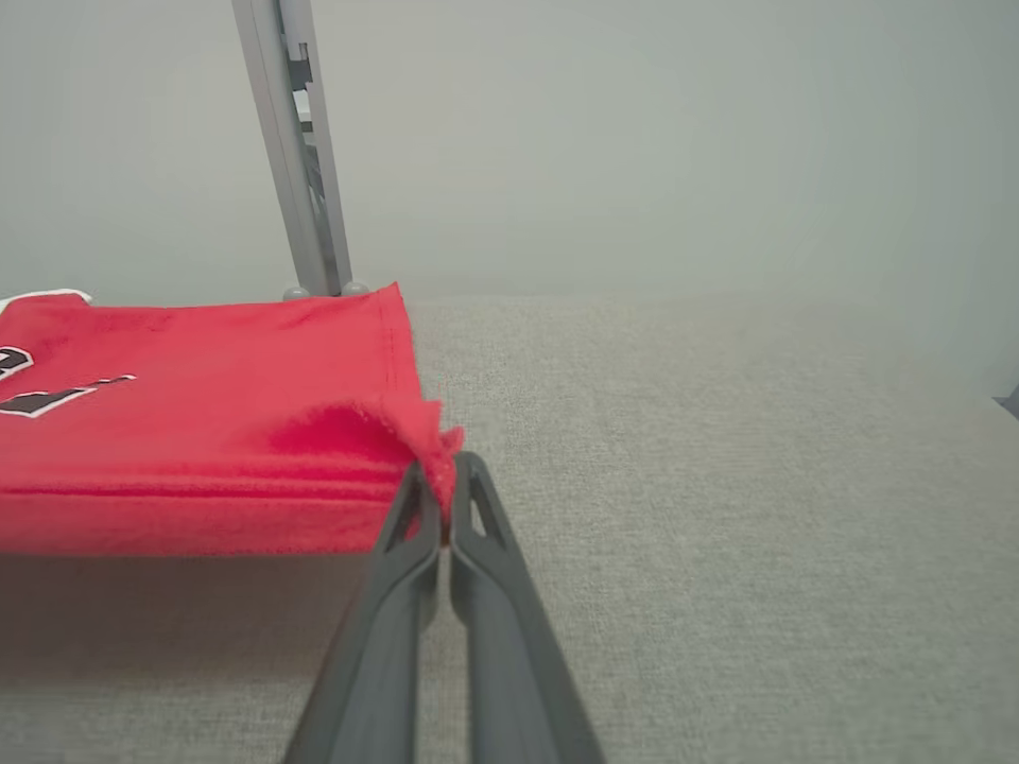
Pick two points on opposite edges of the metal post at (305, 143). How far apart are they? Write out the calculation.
Real size ~ 7.3 cm
Endpoints: (266, 150), (330, 139)
Size in pixels = sqrt((330 - 266)**2 + (150 - 139)**2) = 65 px
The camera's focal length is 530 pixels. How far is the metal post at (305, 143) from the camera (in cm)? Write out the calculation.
Depth = focal length * real size / size in pixels = 530 * 7.3 / 65 = 59.5 cm
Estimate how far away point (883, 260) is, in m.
0.60
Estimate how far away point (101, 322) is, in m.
0.32
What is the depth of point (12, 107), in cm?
56.7
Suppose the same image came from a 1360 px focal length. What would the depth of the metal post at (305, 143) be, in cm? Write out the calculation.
Depth = focal length * real size / size in pixels = 1360 * 7.3 / 65 = 152.7 cm
